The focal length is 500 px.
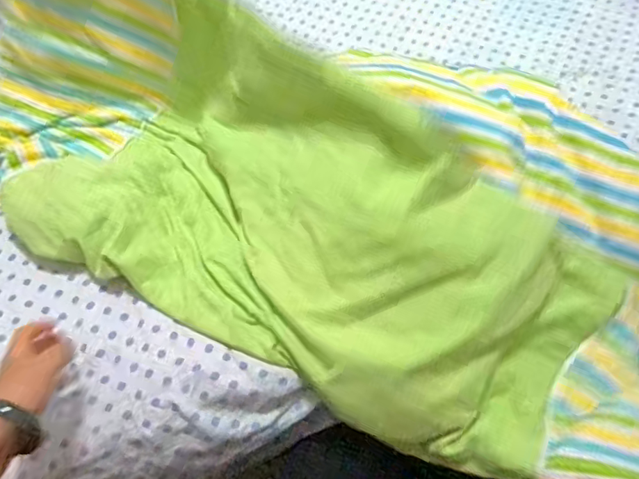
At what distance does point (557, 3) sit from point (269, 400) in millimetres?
849

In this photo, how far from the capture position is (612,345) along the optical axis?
655 millimetres

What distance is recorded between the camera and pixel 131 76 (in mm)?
794

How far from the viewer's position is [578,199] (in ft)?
2.15

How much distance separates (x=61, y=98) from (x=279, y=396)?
1.865ft

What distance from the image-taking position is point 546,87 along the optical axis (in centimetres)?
68.7

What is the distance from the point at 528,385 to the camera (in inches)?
24.42

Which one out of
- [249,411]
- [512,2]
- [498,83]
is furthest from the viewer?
[512,2]

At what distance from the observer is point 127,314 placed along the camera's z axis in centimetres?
63.7

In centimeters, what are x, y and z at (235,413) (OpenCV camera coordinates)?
(-9.9, 20.4, 60.8)

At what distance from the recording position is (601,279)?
25.36 inches

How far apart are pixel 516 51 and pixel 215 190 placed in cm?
56.6

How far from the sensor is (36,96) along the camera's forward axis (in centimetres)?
76.5

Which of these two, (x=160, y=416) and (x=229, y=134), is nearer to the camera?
(x=160, y=416)

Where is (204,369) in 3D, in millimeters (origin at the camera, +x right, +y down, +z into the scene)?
(-135, 150, 598)

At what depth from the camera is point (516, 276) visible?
594 mm

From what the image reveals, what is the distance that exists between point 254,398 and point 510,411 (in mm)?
297

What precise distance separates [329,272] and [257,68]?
0.27 meters

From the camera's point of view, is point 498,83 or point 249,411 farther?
point 498,83

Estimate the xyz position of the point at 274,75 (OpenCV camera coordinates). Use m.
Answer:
(-0.055, -0.201, 0.602)

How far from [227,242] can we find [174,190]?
0.373ft

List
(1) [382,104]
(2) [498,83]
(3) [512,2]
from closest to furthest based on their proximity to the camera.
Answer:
(1) [382,104] < (2) [498,83] < (3) [512,2]

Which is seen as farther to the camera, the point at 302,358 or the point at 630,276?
the point at 630,276
